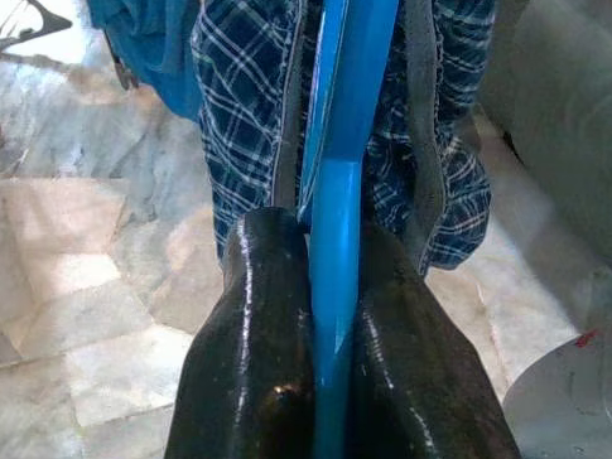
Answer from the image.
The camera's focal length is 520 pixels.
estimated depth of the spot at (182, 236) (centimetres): 107
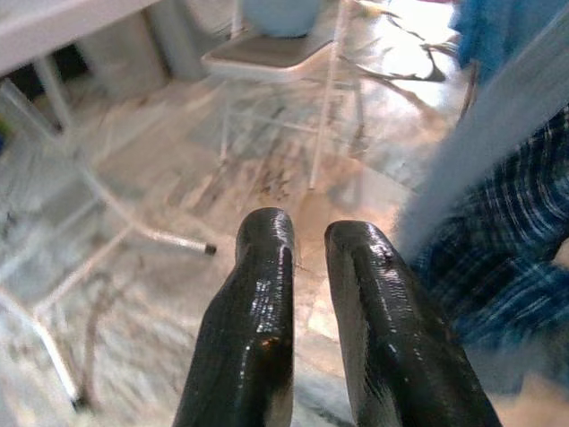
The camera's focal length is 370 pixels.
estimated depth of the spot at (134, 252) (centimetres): 116
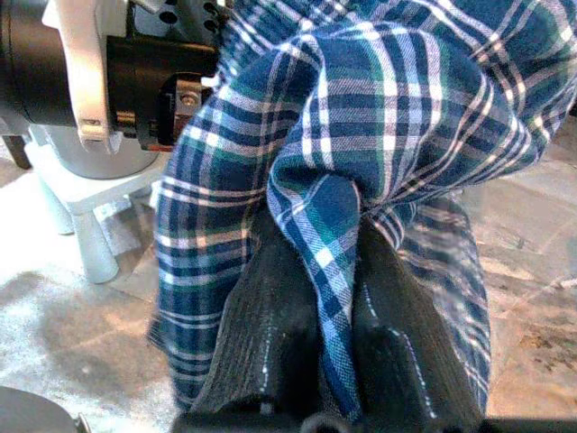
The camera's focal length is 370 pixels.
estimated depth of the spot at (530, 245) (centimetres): 124
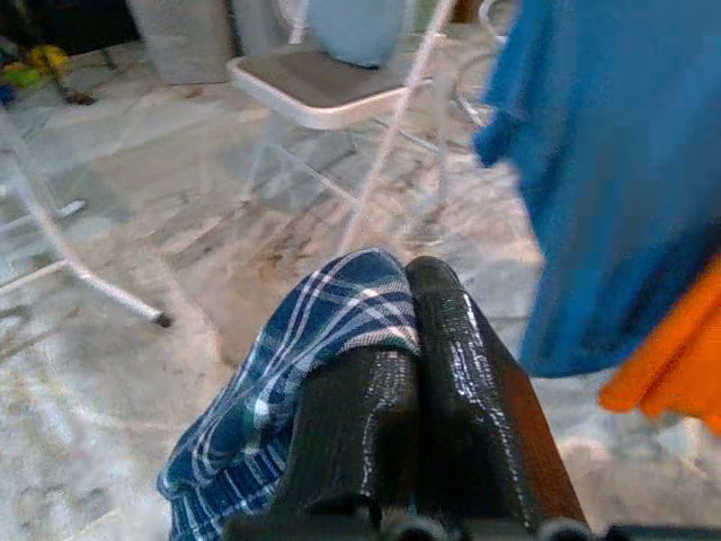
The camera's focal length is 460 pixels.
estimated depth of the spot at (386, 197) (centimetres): 133
